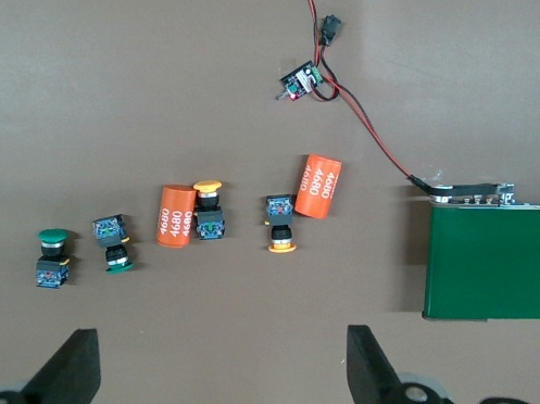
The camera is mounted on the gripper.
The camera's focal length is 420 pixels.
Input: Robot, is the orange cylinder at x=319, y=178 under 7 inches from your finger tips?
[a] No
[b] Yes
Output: a
